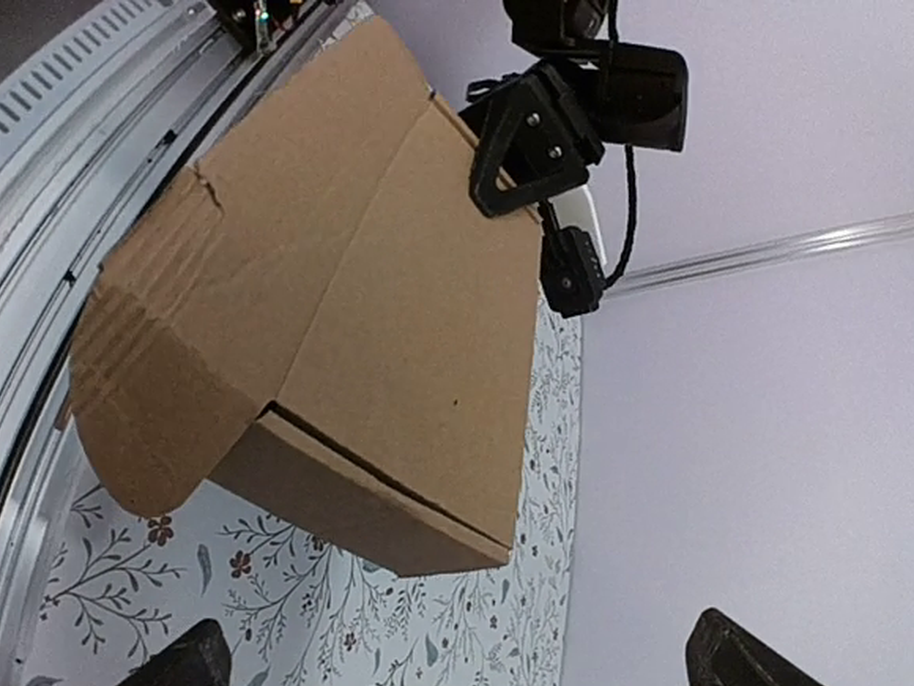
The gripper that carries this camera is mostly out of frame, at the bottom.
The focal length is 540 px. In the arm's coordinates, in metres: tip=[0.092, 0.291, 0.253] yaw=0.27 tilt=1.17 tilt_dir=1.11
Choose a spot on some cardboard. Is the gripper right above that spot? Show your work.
Cardboard: pixel (303, 335)
Going straight down, the gripper lands at: (64, 566)
Gap right in the image ≈ -0.008 m, ignoring height (the point only appears right of the landing spot because of the viewpoint)
Gap up in the image ≈ 0.072 m
Image right, in the arm's axes = (cos(yaw), sin(yaw)) = (cos(0.27), sin(0.27)) = (0.964, 0.267)
Image up, in the arm's axes = (-sin(yaw), cos(yaw)) = (-0.267, 0.964)
Move = gap right × image right + gap up × image up = -0.008 × (0.964, 0.267) + 0.072 × (-0.267, 0.964) = (-0.027, 0.067) m
Target = tip + move = (0.092, 0.291) + (-0.027, 0.067) = (0.065, 0.358) m
Length of the move = √((-0.027)² + 0.067²) = 0.072 m
Lined up (within 0.02 m)? 0.072 ≥ 0.02, so no
